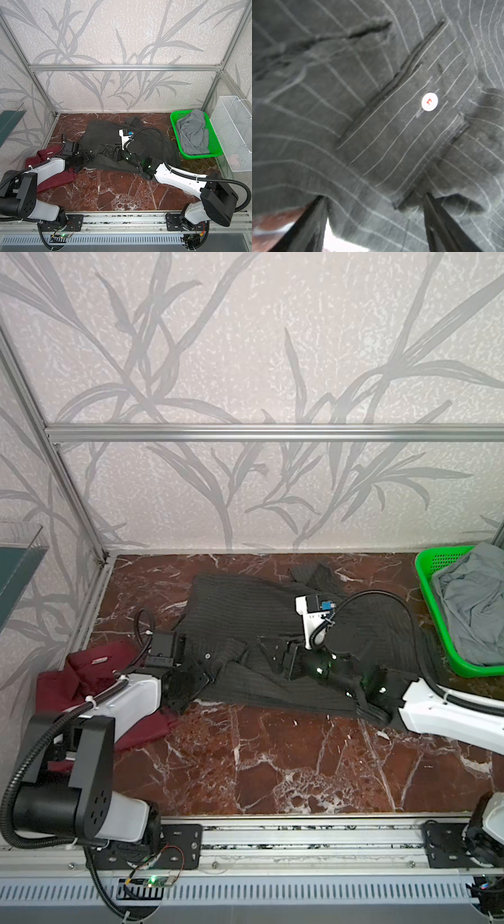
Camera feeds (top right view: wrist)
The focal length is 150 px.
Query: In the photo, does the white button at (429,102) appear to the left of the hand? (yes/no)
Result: no
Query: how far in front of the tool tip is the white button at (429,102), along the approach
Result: 3.8 centimeters
